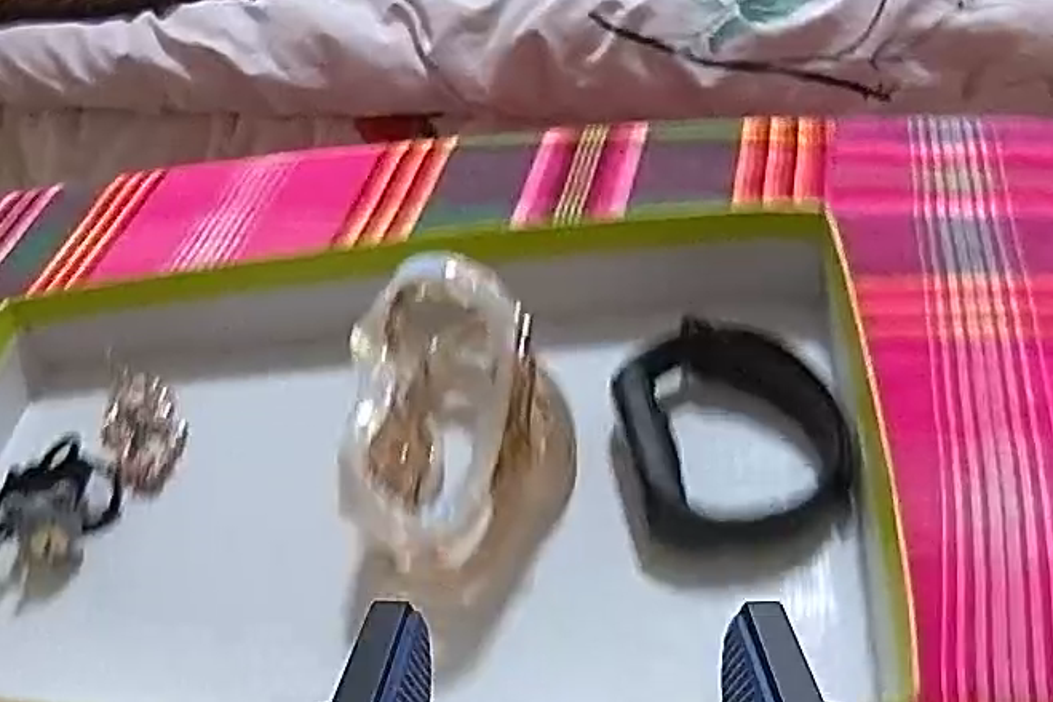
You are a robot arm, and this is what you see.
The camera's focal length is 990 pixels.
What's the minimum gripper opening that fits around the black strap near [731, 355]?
2.1 in
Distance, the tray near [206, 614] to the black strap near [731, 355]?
6.0 in
